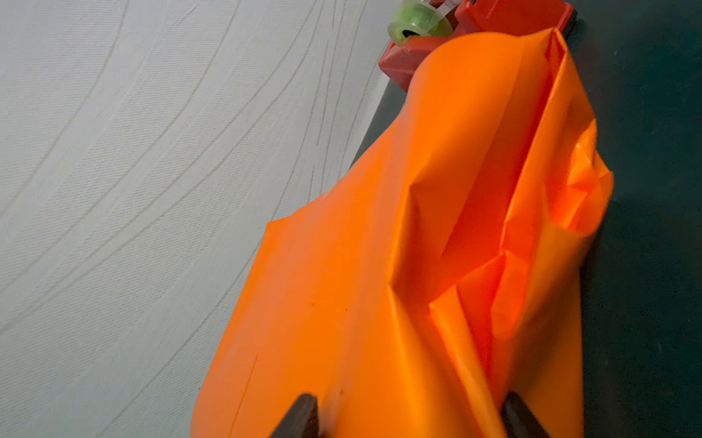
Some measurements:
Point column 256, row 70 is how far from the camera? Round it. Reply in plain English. The range from the camera to point column 256, row 70 is 55 cm.
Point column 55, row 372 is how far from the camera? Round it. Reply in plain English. The range from the camera to point column 55, row 372 is 45 cm.
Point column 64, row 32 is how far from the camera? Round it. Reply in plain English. The range from the camera to point column 64, row 32 is 48 cm.
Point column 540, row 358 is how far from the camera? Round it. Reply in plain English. The range from the camera to point column 540, row 358 is 8 cm.
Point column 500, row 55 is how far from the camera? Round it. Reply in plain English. The range from the camera to point column 500, row 55 is 9 cm.
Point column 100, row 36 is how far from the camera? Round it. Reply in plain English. The range from the camera to point column 100, row 36 is 49 cm.
